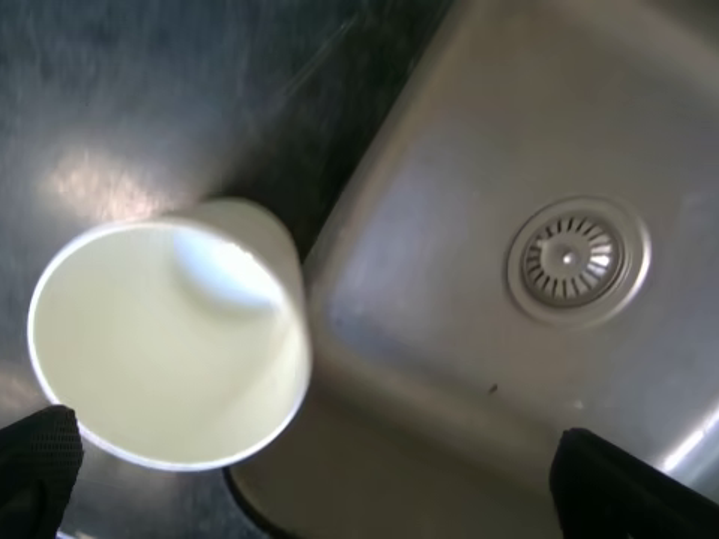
**Question:** Compute the distance from the fingertips to the basin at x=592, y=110.
A. 24.4 centimetres B. 15.8 centimetres C. 37.7 centimetres D. 10.2 centimetres
**Answer:** B

